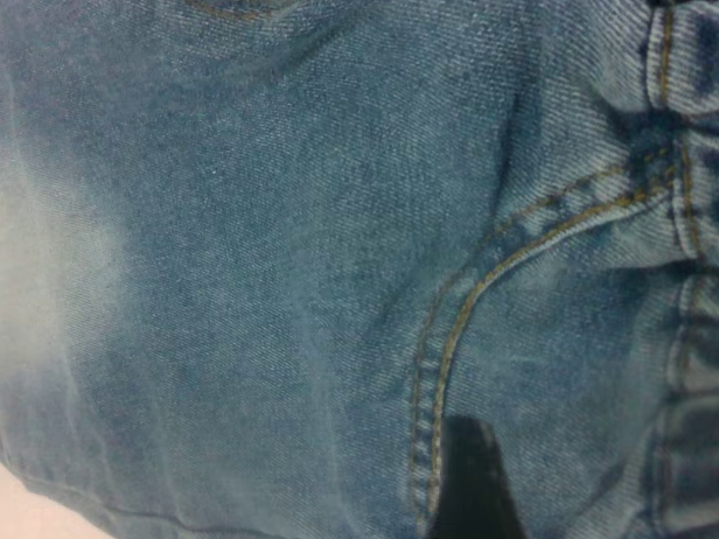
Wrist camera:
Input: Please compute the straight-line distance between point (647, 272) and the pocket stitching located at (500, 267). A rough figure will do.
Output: Roughly 31 mm.
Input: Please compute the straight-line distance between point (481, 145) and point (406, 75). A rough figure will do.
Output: Roughly 26 mm.
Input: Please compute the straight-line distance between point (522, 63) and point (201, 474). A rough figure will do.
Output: Roughly 172 mm.
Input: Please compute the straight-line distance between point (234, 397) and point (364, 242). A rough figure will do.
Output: Roughly 78 mm.
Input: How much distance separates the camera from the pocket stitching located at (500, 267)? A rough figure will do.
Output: 158 mm, roughly.
